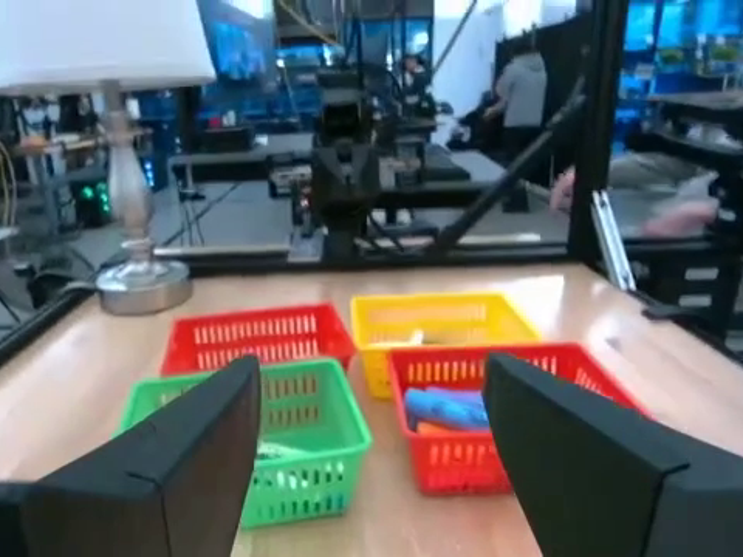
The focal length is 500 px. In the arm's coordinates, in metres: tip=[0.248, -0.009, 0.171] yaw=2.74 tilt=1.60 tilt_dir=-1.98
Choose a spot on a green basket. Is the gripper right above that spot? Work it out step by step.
Green basket: at (304, 486)
Where the gripper would land: below the image
Error right in the image ≈ -0.026 m
Error up in the image ≈ 0.137 m
Image right, in the arm's axes = (cos(yaw), sin(yaw)) = (cos(2.74), sin(2.74)) = (-0.920, 0.391)
Image up, in the arm's axes = (-sin(yaw), cos(yaw)) = (-0.391, -0.920)
Move = error right × image right + error up × image up = -0.026 × (-0.920, 0.391) + 0.137 × (-0.391, -0.920) = (-0.030, -0.136) m
Goal = tip + move = (0.248, -0.009) + (-0.030, -0.136) = (0.218, -0.145) m
Length of the move = √((-0.030)² + (-0.136)²) = 0.139 m
Lined up (within 0.02 m)? 0.139 ≥ 0.02, so no
